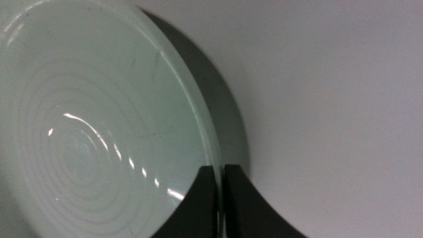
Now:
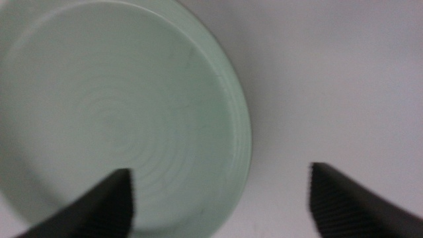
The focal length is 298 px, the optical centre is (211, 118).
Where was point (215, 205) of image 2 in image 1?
hidden
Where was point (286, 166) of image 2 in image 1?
[279, 181]
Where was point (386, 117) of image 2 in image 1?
[381, 124]
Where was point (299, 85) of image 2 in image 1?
[287, 95]
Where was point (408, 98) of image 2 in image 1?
[403, 103]
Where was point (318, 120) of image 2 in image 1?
[310, 131]
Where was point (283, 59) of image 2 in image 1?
[269, 68]
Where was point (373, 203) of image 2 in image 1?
on the gripper
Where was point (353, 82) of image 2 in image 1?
[343, 90]
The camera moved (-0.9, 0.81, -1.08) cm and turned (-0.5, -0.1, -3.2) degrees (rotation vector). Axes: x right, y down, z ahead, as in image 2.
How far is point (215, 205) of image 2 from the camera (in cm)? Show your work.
In image 1: hidden, so can't triangulate
Estimated depth ≈ 21.2 cm
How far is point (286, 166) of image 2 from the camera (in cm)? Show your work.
In image 1: (279, 181)
Lens distortion: small
Corrected for the turn = (279, 181) rotated by (0.5, 0.1, 3.2) degrees = (276, 182)
Parallax in y = 182 − 166 = 16 px
Pixels from centre = 182 − 118 = 64 px
Depth = (focal length × move down − pixels from centre × move ahead) ÷ parallax = (298 × 0.81 − 64 × (-1.08)) ÷ 16 = (241.38 − (-69.12)) ÷ 16 = 310.5 ÷ 16 = 19.4 cm
